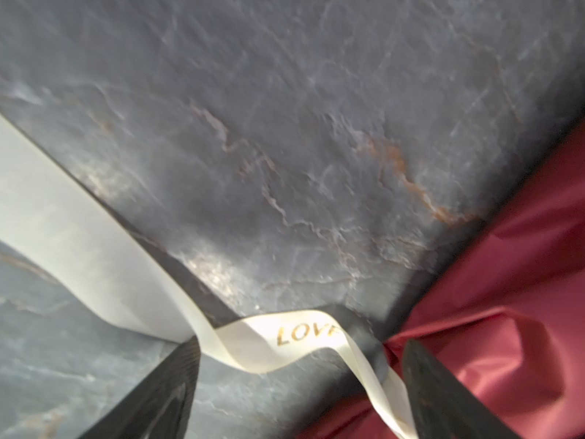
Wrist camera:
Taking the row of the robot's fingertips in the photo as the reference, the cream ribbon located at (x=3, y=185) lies above it.
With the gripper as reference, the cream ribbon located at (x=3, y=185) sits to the left.
